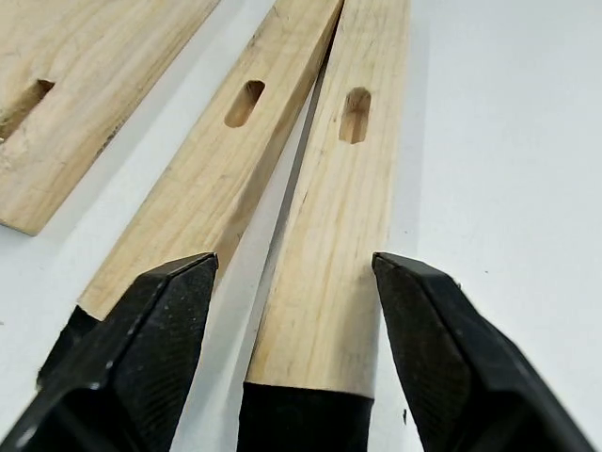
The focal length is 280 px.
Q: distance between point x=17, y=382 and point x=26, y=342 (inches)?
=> 0.6 in
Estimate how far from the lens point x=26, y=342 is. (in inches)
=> 4.4 in
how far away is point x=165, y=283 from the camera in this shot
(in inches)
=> 2.7 in
